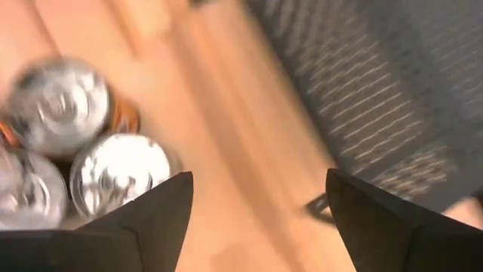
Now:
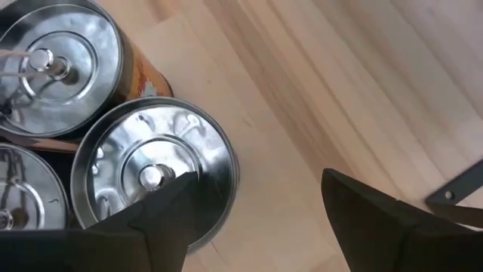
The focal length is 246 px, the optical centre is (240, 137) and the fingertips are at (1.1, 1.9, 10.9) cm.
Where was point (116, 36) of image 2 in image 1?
[106, 91]
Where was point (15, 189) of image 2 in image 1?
[30, 179]
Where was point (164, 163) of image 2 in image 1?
[131, 175]
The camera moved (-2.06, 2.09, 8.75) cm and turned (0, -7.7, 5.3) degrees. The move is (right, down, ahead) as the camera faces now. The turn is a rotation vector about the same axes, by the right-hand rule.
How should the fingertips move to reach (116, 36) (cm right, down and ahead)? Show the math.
Match in image 1: (106, 91)
Lens distortion: small
Corrected for the turn = (106, 91) rotated by (0, 7.7, -5.3) degrees = (143, 104)
Disparity in y = 104 - 36 = 68 px
Pixels from centre = 104 - 137 = -33 px
Depth = (focal length * move down - pixels from centre * move ahead) / disparity = (246 * 2.09 - (-33) * 8.75) / 68 = (514.14 - (-288.75)) / 68 = 802.89 / 68 = 11.8 cm
Right of the camera = (x - centre x) * depth / focal length = (116 - 240) * 11.8 / 246 = -5.9 cm
Down from the camera = (y - centre y) * depth / focal length = (36 - 137) * 11.8 / 246 = -4.8 cm
From the fingertips = (right, down, depth) - fingertips = (-5.9, -4.8, 11.8) - (1.1, 1.9, 10.9) = (-7.0, -6.7, 0.9) cm
Would the fingertips close on that exact spot? no
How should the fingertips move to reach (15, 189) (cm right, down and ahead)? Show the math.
Match in image 1: (30, 179)
Lens distortion: small
Corrected for the turn = (30, 179) rotated by (0, 7.7, -5.3) degrees = (86, 191)
Disparity in x = 86 - 15 = 71 px
Pixels from centre = 86 - 240 = -154 px
Depth = (focal length * move right - pixels from centre * move ahead) / disparity = (246 * (-2.06) - (-154) * 8.75) / 71 = (-506.76 - (-1347.5)) / 71 = 840.74 / 71 = 11.8 cm
Right of the camera = (x - centre x) * depth / focal length = (15 - 240) * 11.8 / 246 = -10.8 cm
Down from the camera = (y - centre y) * depth / focal length = (189 - 137) * 11.8 / 246 = 2.5 cm
From the fingertips = (right, down, depth) - fingertips = (-10.8, 2.5, 11.8) - (1.1, 1.9, 10.9) = (-11.9, 0.6, 0.9) cm
Would the fingertips close on that exact spot? no
